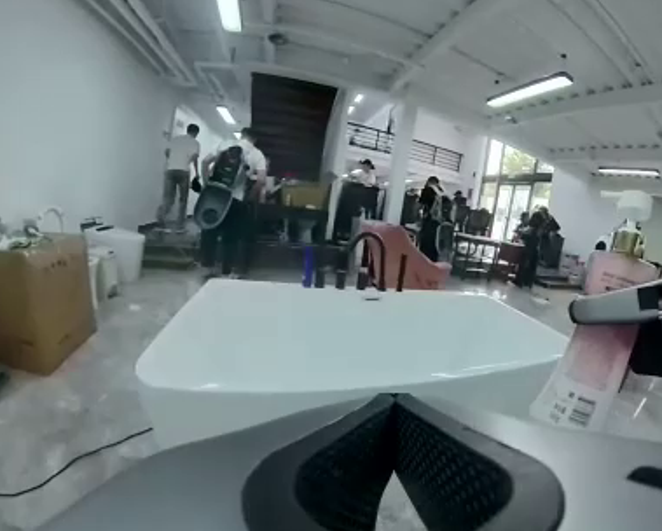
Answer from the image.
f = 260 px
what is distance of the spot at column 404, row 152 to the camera It's 3.61 m away.
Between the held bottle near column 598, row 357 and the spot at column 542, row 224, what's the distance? Around 4.80 m.
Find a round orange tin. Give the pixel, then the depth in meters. The camera can't see the round orange tin from here.
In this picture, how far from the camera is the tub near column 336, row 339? Somewhere near 1.23 m.
